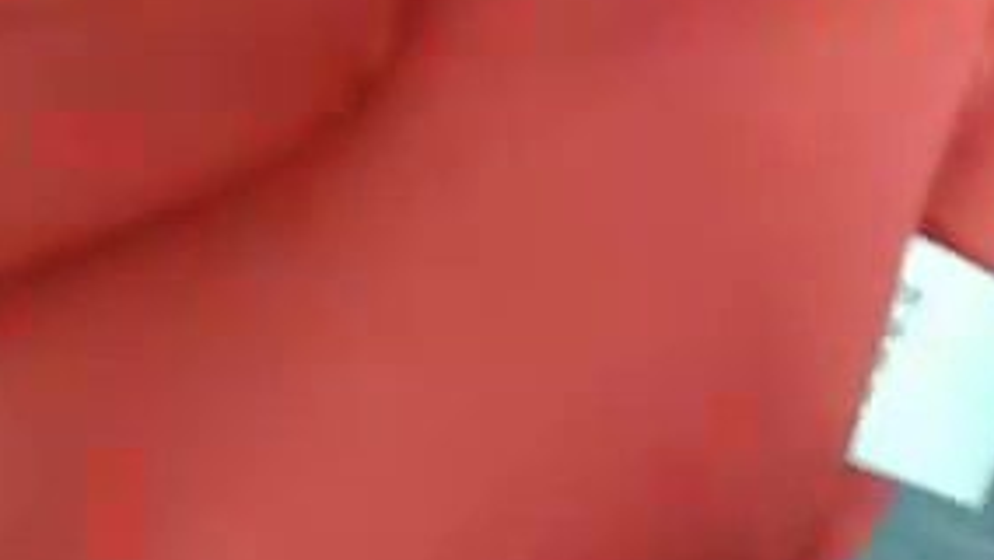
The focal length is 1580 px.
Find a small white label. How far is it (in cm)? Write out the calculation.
Position in the image: (971, 341)
Edge pixels: (908, 483), (989, 274)
Span in pixels = √((989 − 908)² + (483 − 274)²) = 224 px
Actual span ≈ 1.6 cm
Depth = focal length × actual span ÷ span in pixels = 1580 × 1.6 ÷ 224 = 11.3 cm
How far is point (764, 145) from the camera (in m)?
0.10
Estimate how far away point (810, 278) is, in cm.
10.7
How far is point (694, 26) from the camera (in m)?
0.10
